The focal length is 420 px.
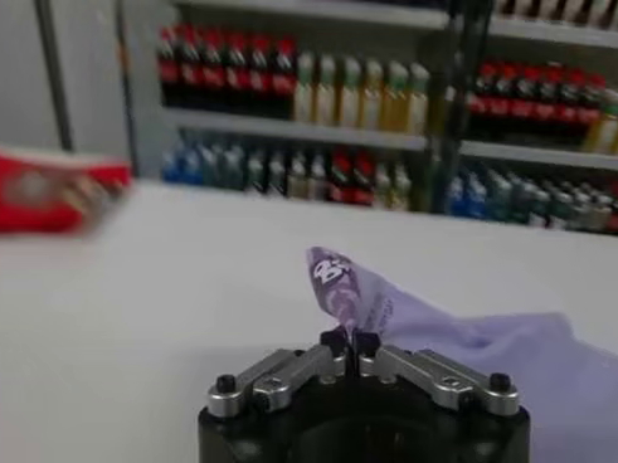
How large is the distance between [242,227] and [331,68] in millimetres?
913

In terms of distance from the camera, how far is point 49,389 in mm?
293

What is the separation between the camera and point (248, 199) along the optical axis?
23.98 inches

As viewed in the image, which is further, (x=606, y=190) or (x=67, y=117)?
(x=67, y=117)

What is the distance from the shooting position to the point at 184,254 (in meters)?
0.464

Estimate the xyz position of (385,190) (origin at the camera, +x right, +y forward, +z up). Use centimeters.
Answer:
(26.3, 141.4, 13.9)

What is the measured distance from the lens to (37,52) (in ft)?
6.178

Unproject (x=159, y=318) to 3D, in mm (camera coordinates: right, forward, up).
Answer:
(-132, 368, -77)

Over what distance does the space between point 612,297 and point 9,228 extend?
0.674m

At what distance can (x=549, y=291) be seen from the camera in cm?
45.6

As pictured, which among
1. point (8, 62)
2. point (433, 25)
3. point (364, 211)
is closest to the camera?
point (364, 211)

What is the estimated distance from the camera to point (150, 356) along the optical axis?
32.7 cm

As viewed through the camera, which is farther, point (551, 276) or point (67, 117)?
point (67, 117)

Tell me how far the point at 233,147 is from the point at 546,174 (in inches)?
47.41

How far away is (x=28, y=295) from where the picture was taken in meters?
0.382

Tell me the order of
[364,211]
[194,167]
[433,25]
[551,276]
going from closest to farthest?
[551,276] → [364,211] → [433,25] → [194,167]

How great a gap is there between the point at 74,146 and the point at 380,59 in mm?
1563

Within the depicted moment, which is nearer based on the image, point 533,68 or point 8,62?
point 533,68

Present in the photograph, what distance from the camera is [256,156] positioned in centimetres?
150.3

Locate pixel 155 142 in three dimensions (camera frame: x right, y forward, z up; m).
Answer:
(-0.515, 1.415, 0.297)

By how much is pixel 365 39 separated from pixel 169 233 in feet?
4.171

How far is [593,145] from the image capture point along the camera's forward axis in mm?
1329

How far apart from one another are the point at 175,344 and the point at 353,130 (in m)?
1.110
